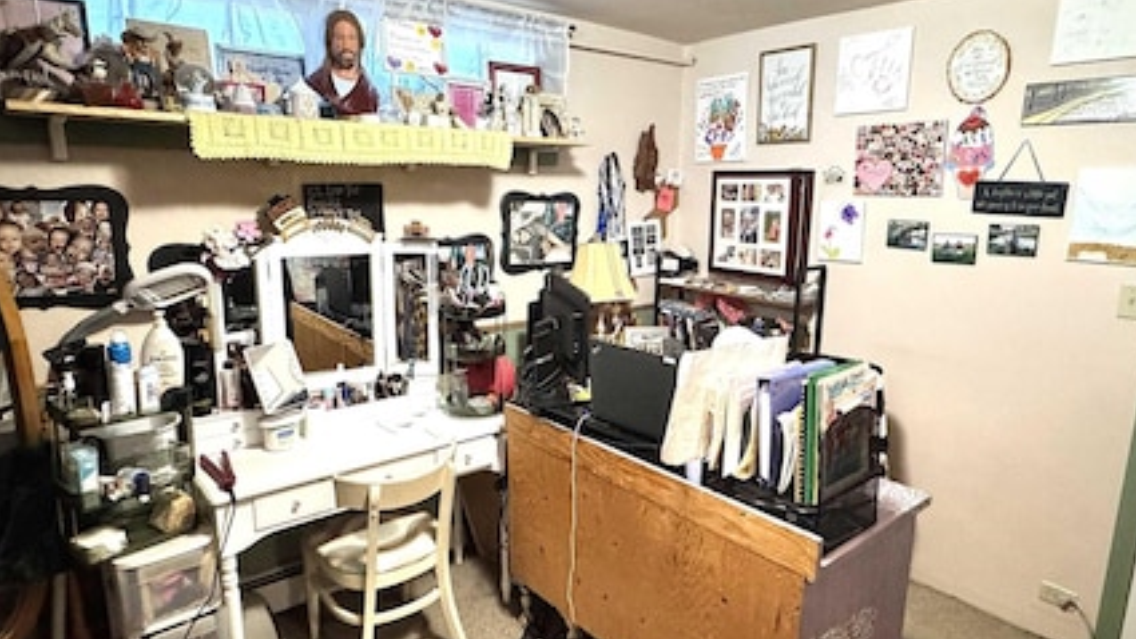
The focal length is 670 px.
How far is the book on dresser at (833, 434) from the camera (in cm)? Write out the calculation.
Endpoints: (841, 362), (829, 502)
Actual span ≈ 31.5 cm
Span in pixels = √((841 - 829)² + (502 - 362)²) = 141 px
Depth = focal length · actual span / span in pixels = 670 · 31.5 / 141 = 149.7 cm
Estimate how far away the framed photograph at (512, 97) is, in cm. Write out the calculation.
Endpoints: (514, 63), (514, 131)
Actual span ≈ 26.2 cm
Span in pixels = 131 - 63 = 68 px
Depth = focal length · actual span / span in pixels = 670 · 26.2 / 68 = 258.1 cm
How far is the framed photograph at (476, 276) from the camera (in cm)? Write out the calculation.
Endpoints: (472, 234), (472, 319)
Actual span ≈ 34.0 cm
Span in pixels = 319 - 234 = 85 px
Depth = focal length · actual span / span in pixels = 670 · 34.0 / 85 = 268.0 cm
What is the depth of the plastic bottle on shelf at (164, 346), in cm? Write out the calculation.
Endpoints: (155, 311), (173, 388)
Actual span ≈ 23.0 cm
Span in pixels = √((173 - 155)² + (388 - 311)²) = 79 px
Depth = focal length · actual span / span in pixels = 670 · 23.0 / 79 = 195.1 cm
